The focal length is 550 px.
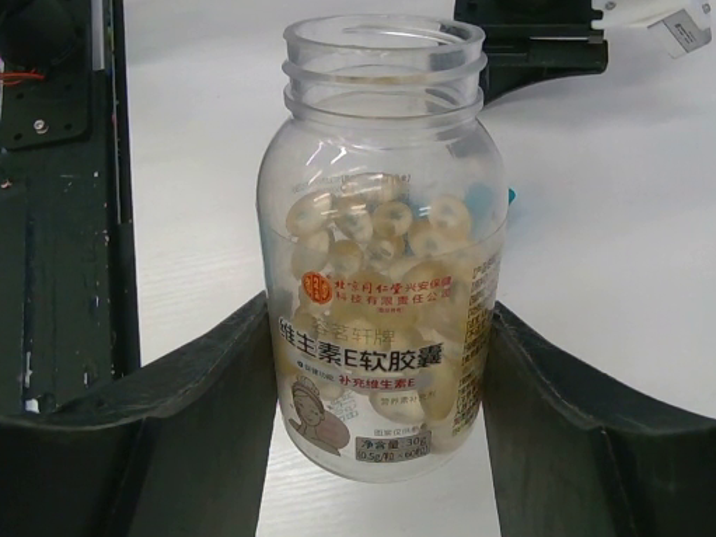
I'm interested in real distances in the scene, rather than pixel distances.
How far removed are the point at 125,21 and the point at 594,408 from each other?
540 mm

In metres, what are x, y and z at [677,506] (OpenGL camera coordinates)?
(0.029, -0.022, -0.049)

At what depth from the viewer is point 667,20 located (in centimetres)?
31.9

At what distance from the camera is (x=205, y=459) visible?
9.1 centimetres

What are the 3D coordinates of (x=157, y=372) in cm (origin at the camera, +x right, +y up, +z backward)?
(-3.4, -1.7, -9.5)

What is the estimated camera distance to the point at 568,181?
0.41 meters

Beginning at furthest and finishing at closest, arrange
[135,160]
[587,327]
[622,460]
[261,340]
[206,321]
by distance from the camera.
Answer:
[135,160] > [206,321] > [587,327] > [261,340] > [622,460]

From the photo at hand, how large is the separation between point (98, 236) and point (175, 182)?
69 millimetres

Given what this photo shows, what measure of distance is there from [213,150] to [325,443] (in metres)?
0.36

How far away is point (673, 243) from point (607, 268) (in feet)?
0.18

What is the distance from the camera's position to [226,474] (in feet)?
0.34

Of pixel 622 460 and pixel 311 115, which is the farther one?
pixel 311 115

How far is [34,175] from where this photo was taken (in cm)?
44.1

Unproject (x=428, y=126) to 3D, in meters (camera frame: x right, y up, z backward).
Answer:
(0.012, 0.024, -0.090)

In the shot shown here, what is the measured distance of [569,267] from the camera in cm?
38.3

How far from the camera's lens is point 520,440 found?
96 mm

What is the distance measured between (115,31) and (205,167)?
173 mm

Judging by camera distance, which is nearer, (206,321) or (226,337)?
(226,337)

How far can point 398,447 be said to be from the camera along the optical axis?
0.11 metres

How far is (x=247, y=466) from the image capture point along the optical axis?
115 millimetres

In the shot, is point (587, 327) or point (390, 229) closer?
point (390, 229)

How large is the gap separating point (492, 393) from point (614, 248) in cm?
30.8

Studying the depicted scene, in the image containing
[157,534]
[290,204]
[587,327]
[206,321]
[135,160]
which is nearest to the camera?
[157,534]
